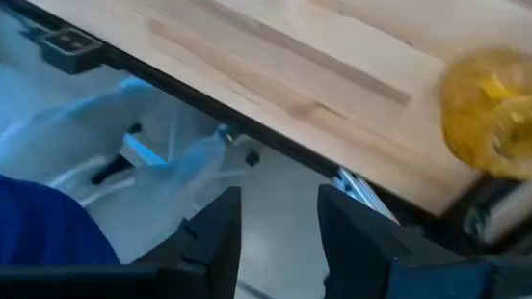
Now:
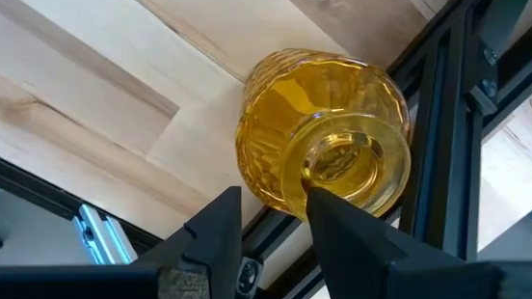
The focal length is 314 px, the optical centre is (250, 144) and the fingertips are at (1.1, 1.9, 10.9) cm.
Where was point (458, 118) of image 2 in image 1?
out of view
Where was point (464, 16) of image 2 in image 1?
out of view
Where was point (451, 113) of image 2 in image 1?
out of view
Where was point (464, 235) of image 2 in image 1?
out of view
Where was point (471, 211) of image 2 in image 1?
out of view
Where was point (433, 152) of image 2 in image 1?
out of view
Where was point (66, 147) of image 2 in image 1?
[333, 131]
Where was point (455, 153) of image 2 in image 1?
out of view
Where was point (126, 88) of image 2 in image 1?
[373, 89]
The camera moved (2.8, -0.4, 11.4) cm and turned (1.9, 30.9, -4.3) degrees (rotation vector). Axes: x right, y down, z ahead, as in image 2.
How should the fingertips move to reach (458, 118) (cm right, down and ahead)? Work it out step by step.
Match in image 1: out of view, so can't triangulate
Depth by eye ~ 14.4 cm
Right of the camera = (x - centre x) * depth / focal length = (458 - 250) * 14.4 / 314 = 9.5 cm
Down from the camera = (y - centre y) * depth / focal length = (118 - 144) * 14.4 / 314 = -1.2 cm
From the fingertips = (right, down, depth) - fingertips = (9.5, -1.2, 14.4) - (1.1, 1.9, 10.9) = (8.4, -3.1, 3.5) cm
Between the fingers? no
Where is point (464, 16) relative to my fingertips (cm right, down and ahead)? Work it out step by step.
Match in image 1: out of view, so can't triangulate
Depth by eye ~ 16.5 cm
Right of the camera ~ 11.4 cm
Down from the camera ~ -6.8 cm
From the fingertips = (right, down, depth) - fingertips = (11.4, -6.8, 16.5) - (1.1, 1.9, 10.9) = (10.3, -8.7, 5.6) cm
Between the fingers? no
